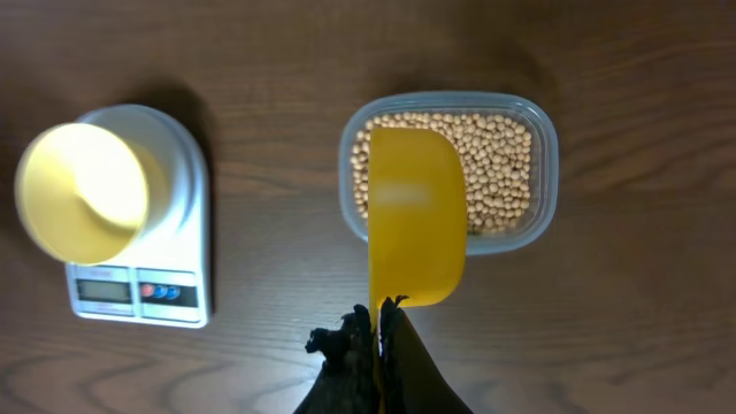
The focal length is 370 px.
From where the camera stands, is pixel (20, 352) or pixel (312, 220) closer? It looks like pixel (312, 220) is nearer.
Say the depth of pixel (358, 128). 29 cm, roughly.
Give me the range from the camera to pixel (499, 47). Estimated at 33 cm.
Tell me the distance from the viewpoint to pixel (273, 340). Roughly 38 cm from the viewpoint.
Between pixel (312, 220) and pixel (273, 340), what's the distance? ~13 cm
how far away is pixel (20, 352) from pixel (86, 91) Somewhere around 31 cm.
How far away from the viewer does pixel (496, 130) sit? The camera is 29 cm from pixel (496, 130).
